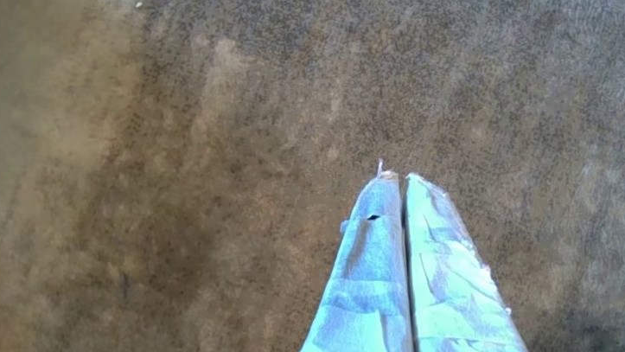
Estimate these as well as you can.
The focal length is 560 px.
the spot at pixel [246, 168] distance to camera = 57.8 cm
point-to-point distance the spot at pixel [530, 302]–the spot at pixel [319, 229] = 23.3 cm
Distance (the spot at pixel [343, 46], the spot at pixel [246, 168]) = 15.9 cm
the spot at pixel [537, 94] camera depth = 57.1 cm
